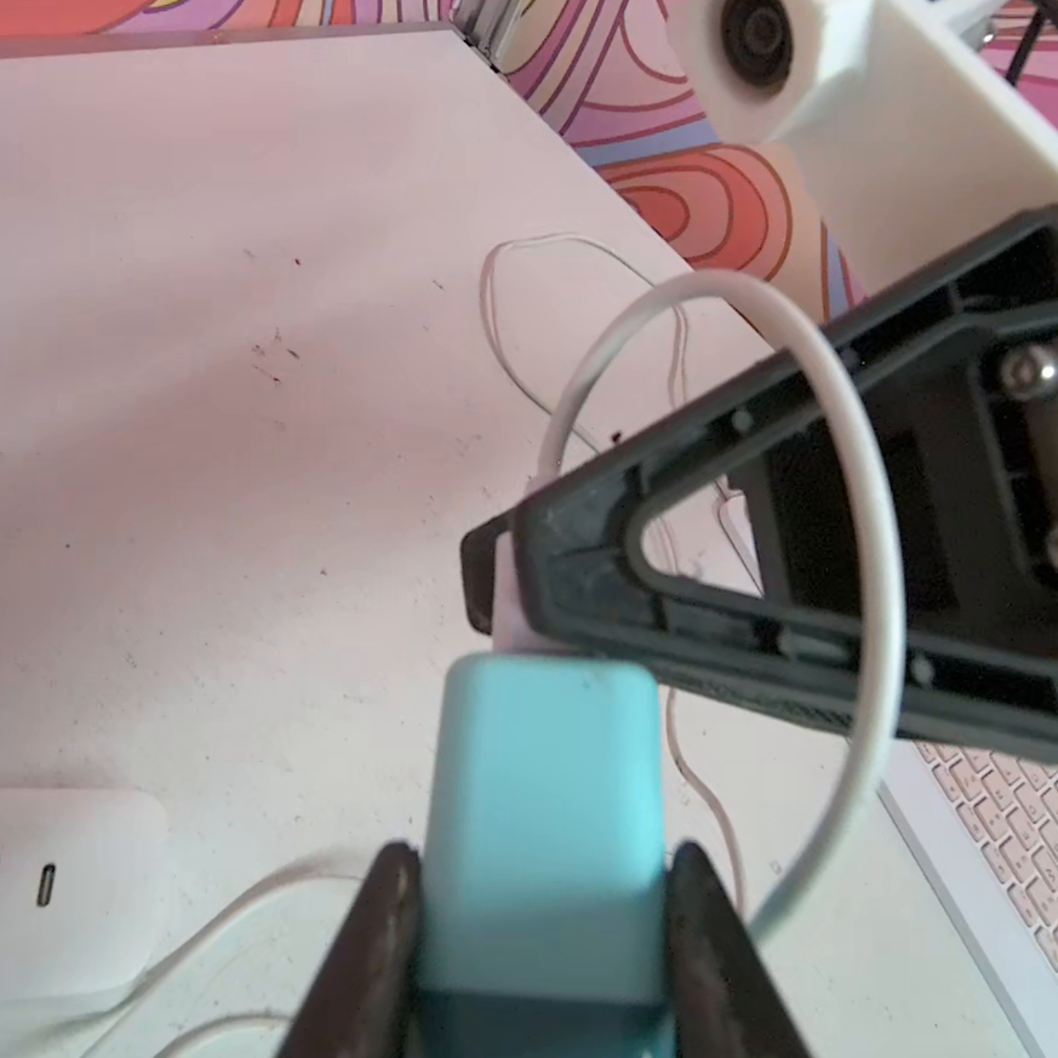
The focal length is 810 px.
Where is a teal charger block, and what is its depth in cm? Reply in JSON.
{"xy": [543, 823], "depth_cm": 8.9}
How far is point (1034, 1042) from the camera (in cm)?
30.6
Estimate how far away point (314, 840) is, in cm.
23.3
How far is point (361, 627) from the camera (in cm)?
28.0
